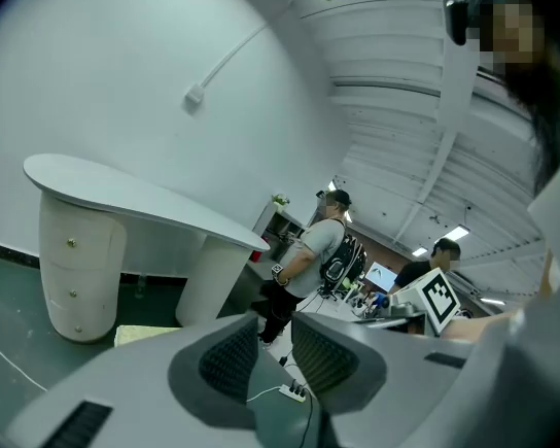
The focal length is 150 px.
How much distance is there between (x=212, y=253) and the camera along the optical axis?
757 mm

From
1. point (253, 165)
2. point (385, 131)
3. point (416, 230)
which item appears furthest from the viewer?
point (416, 230)

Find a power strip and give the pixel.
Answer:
(292, 391)

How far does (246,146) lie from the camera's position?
1047 millimetres

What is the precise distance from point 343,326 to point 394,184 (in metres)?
3.095

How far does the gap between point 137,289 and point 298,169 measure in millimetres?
1645

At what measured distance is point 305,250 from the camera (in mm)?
975

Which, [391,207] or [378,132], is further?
[391,207]

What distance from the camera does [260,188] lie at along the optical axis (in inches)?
50.37

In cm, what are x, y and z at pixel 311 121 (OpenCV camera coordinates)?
(31.1, -100.5, 136.7)

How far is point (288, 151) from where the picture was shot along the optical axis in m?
1.329

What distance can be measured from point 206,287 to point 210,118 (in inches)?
39.12

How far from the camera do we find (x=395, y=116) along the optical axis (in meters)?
1.280

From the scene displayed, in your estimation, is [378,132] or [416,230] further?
[416,230]

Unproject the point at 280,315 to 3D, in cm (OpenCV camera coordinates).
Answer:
(1.0, 75.3, 115.3)

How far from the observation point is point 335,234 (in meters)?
1.004

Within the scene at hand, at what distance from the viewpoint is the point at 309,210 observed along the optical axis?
187.7cm

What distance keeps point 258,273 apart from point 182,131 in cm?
117.1
